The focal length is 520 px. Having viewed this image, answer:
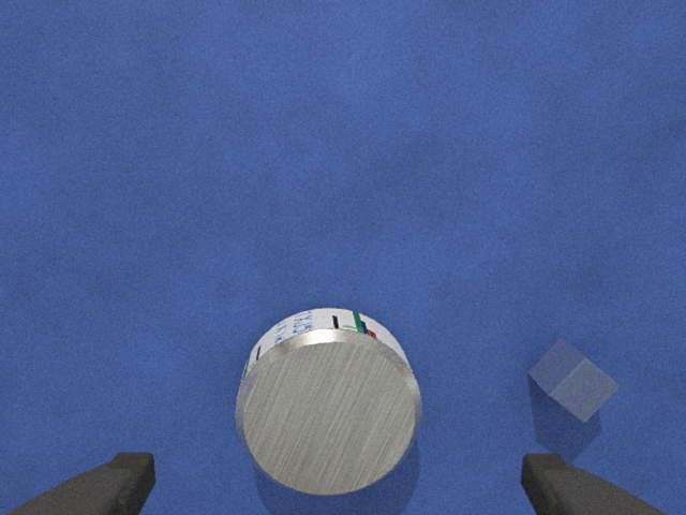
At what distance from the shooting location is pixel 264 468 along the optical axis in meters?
0.23

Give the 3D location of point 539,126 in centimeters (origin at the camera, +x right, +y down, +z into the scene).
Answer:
(9.1, -6.1, 24.1)

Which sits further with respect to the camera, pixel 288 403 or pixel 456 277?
pixel 456 277

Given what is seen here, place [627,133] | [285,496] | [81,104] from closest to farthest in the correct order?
1. [81,104]
2. [627,133]
3. [285,496]

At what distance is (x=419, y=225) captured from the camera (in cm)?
24.8

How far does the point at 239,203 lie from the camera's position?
0.24m

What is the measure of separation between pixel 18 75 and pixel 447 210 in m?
0.20

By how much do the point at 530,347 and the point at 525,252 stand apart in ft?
0.17

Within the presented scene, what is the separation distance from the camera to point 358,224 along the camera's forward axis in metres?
0.25

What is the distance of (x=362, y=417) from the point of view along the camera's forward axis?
9.16 inches

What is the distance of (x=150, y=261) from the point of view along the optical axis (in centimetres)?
24.3

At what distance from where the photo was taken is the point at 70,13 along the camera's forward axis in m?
0.21

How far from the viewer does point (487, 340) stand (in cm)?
26.6

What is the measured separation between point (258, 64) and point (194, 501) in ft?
0.74

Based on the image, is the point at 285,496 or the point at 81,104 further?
the point at 285,496

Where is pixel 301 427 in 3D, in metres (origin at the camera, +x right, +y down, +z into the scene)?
(-0.018, 0.076, 0.232)

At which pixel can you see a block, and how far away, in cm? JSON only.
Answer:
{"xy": [572, 380], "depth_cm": 24.7}

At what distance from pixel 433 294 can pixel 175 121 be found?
14.5cm

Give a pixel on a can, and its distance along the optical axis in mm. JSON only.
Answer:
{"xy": [327, 402], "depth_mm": 229}
